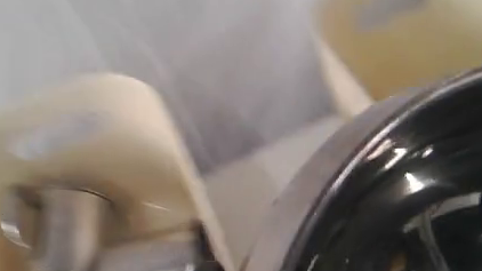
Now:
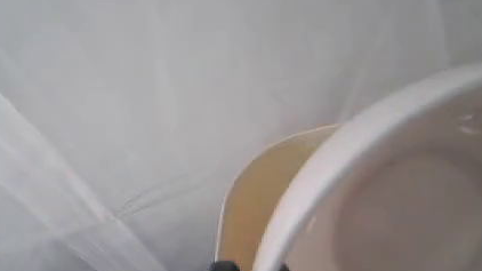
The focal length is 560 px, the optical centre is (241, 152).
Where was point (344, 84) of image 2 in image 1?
[28, 71]
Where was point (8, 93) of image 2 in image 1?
out of view
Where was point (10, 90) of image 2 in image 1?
out of view
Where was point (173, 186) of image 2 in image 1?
out of view
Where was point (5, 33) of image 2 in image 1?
out of view
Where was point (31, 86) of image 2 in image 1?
out of view
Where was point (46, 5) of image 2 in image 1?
out of view
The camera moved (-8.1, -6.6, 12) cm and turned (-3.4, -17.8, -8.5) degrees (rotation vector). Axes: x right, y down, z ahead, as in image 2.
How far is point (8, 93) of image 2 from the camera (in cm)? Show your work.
Match in image 1: out of view, so can't triangulate
Depth ≈ 37.9 cm
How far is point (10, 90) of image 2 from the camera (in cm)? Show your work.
Match in image 1: out of view, so can't triangulate
Depth ≈ 37.7 cm
